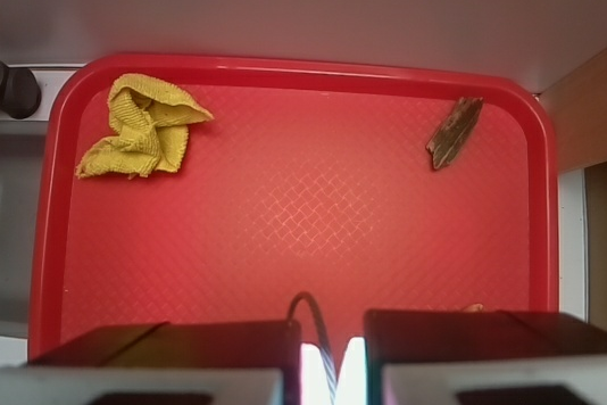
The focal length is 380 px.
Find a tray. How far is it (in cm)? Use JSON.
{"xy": [315, 193], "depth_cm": 30.8}
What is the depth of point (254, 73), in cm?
30.7
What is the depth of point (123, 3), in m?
0.246
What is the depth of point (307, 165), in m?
0.310
